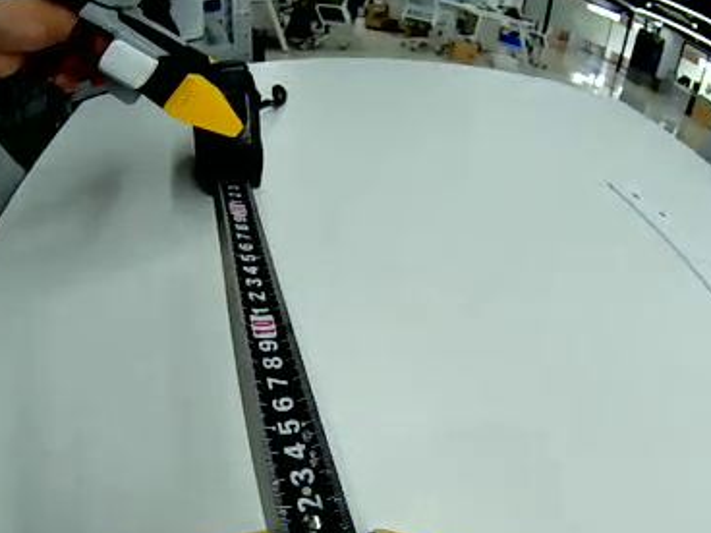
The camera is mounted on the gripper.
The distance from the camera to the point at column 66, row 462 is 12 centimeters.
